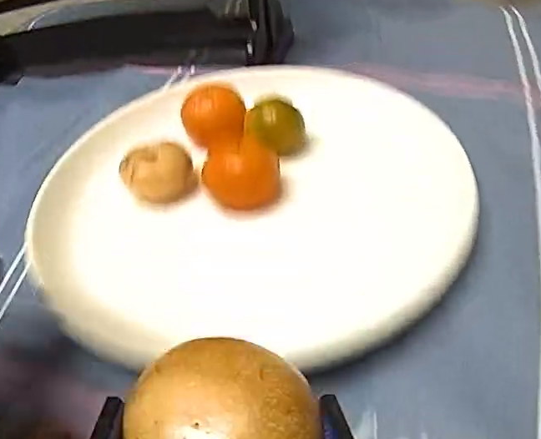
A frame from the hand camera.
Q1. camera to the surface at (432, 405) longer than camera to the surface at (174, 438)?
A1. yes

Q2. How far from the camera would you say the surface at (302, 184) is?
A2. about 31.7 centimetres

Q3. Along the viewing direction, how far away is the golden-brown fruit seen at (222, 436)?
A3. about 9.5 centimetres

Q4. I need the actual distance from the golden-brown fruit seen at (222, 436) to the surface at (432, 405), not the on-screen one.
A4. about 14.0 centimetres

